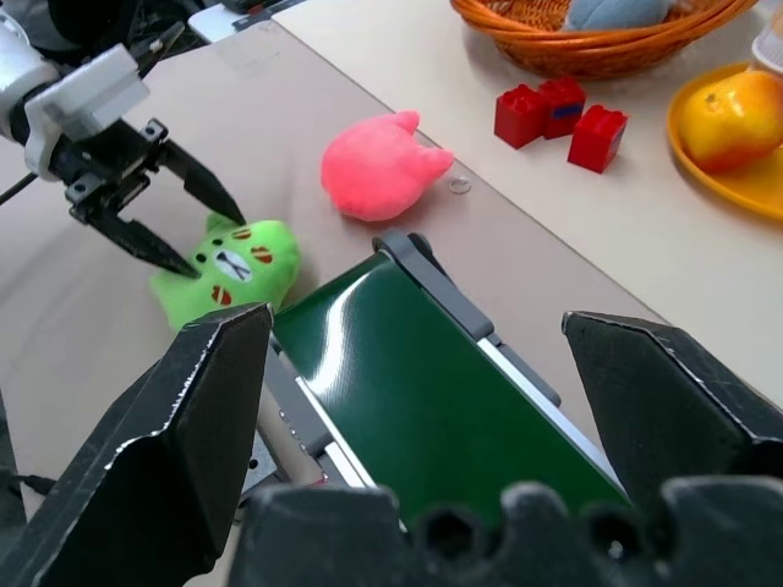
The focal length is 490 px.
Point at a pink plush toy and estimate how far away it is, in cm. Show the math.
Location: (376, 170)
Opposite edges: (334, 205), (412, 138)
Size in the image = sqrt((412 - 334)^2 + (205 - 138)^2) = 103 px
Physical size ≈ 7.8 cm
Depth = focal length * physical size / size in the image = 490 * 7.8 / 103 = 37.1 cm
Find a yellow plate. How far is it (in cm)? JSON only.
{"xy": [754, 186], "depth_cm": 35.5}
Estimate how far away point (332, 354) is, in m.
0.245
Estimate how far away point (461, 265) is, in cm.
35.3
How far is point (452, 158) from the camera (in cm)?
36.4
